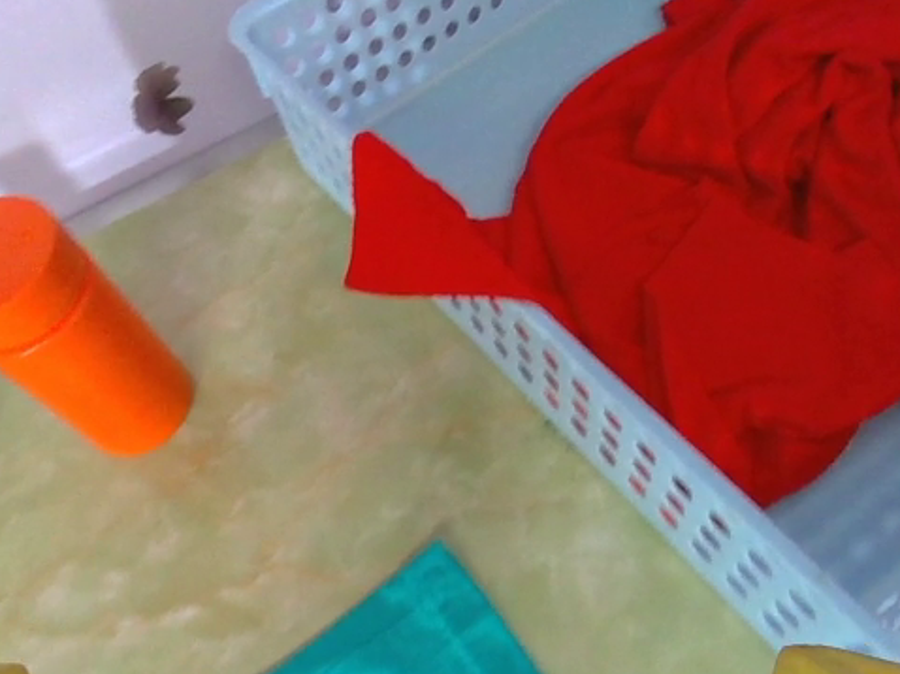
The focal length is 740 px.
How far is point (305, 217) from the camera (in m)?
0.365
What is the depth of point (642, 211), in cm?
30.2
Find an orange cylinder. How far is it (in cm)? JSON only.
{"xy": [8, 281], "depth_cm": 23.0}
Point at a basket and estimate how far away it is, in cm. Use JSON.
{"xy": [447, 55], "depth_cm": 37.7}
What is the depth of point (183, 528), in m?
0.301
